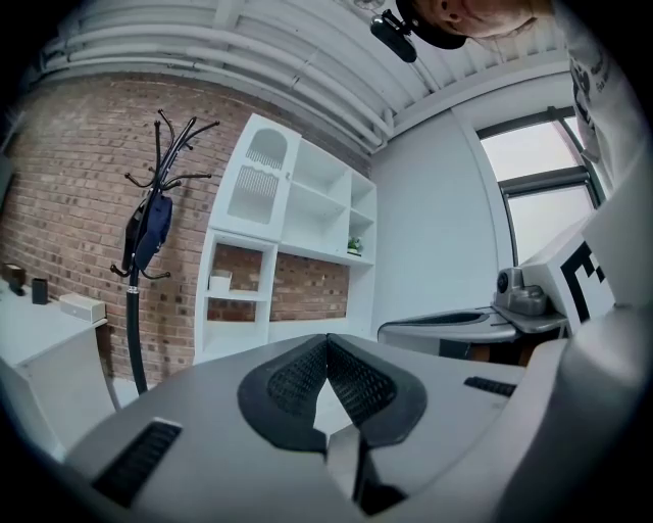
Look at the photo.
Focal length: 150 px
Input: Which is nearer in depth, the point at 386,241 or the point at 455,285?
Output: point at 455,285
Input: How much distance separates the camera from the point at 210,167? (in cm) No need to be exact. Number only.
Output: 76
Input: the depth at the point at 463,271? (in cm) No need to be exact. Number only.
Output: 89
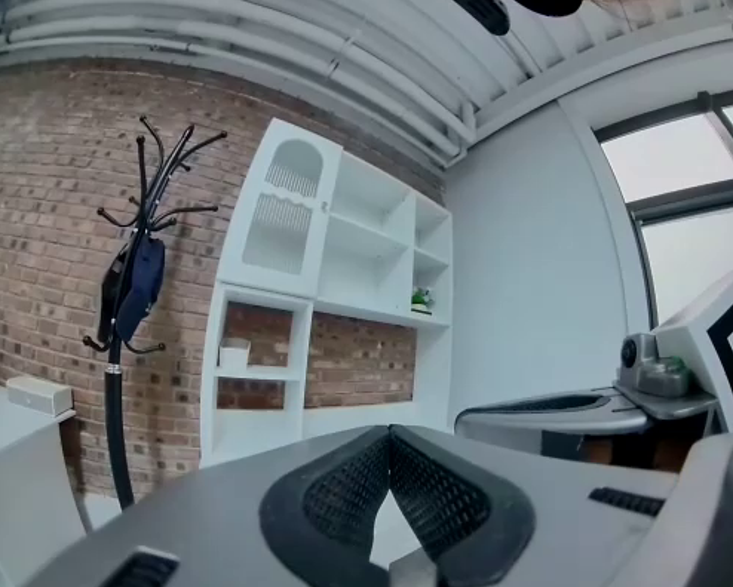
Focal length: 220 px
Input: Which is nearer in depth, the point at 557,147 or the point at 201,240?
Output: point at 201,240
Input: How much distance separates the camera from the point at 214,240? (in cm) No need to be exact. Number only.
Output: 89
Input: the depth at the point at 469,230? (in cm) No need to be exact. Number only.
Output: 153
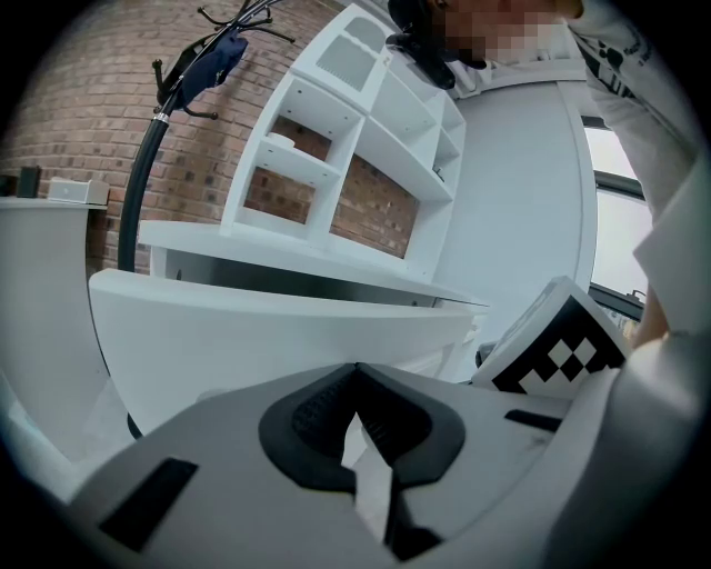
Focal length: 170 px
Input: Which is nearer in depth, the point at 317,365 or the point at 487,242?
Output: point at 317,365
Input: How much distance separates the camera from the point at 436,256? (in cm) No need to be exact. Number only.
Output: 98
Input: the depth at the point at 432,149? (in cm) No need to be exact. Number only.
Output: 71
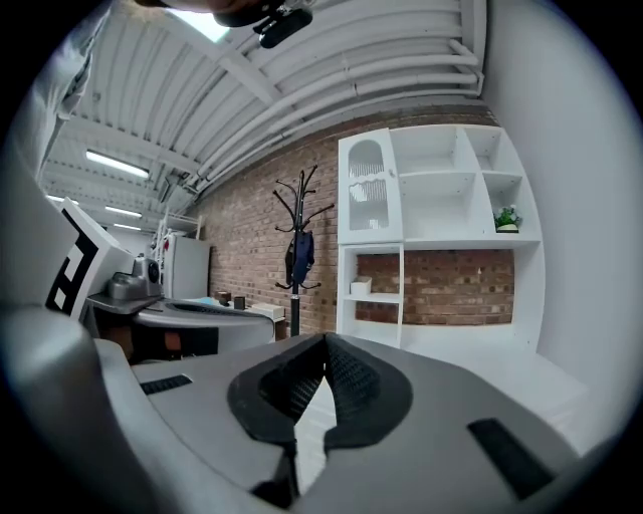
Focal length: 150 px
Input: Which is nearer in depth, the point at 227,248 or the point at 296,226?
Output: point at 296,226
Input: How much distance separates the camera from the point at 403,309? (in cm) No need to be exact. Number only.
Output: 87
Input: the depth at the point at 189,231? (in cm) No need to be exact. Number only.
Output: 233
